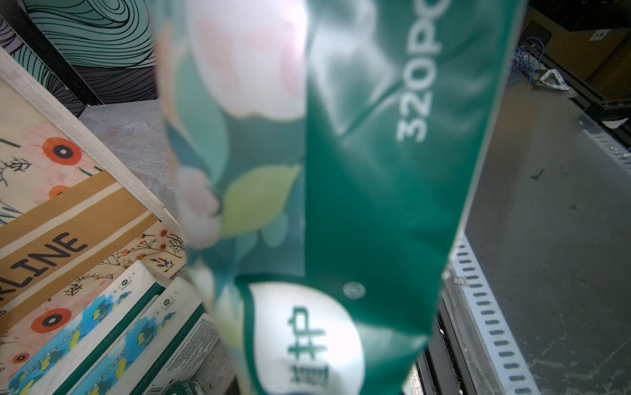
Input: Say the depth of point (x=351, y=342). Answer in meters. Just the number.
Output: 0.060
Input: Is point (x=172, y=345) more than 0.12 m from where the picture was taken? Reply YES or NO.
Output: YES.
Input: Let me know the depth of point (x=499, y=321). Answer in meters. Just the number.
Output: 0.289
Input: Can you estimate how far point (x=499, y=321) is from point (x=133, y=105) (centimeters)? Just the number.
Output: 87.5
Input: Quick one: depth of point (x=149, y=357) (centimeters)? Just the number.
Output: 21.6
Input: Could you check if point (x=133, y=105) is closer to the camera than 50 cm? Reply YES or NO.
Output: NO.
